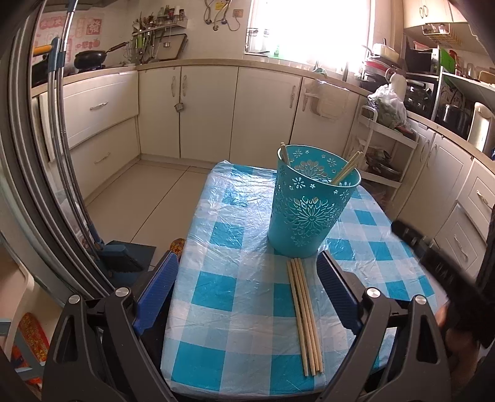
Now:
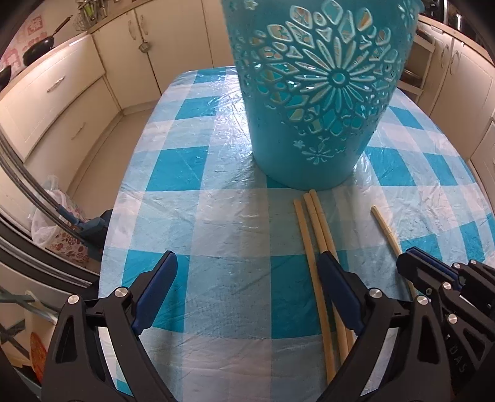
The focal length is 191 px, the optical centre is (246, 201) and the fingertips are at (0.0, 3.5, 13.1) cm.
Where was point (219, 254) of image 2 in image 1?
[250, 279]
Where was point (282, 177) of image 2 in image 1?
[281, 250]
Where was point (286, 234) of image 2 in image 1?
[282, 275]
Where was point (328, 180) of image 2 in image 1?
[302, 254]
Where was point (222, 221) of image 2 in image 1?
[252, 265]
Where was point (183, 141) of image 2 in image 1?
[229, 220]
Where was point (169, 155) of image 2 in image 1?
[221, 226]
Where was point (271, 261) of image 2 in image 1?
[274, 285]
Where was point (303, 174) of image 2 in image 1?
[291, 250]
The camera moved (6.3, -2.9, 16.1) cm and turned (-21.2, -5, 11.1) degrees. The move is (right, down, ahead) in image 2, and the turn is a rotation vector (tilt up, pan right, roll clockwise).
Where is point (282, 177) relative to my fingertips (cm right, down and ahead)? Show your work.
Same point in image 1: (281, 250)
Lens distortion: too large to triangulate
Estimated depth ≈ 14.8 cm
Right of the camera = (x - centre x) * depth / focal length = (282 - 246) * 14.8 / 191 = 2.8 cm
Down from the camera = (y - centre y) * depth / focal length = (177 - 201) * 14.8 / 191 = -1.9 cm
Offset = (right, down, depth) - fingertips = (2.8, -1.9, 14.8) - (0.0, 3.5, 13.1) = (2.8, -5.4, 1.7) cm
Between the fingers? no
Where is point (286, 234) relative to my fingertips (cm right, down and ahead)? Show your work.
Same point in image 1: (282, 275)
Lens distortion: too large to triangulate
Estimated depth ≈ 13.2 cm
Right of the camera ≈ 2.9 cm
Down from the camera ≈ 2.4 cm
Offset = (right, down, depth) - fingertips = (2.9, 2.4, 13.2) - (0.0, 3.5, 13.1) = (2.9, -1.1, 0.1) cm
Between the fingers? maybe
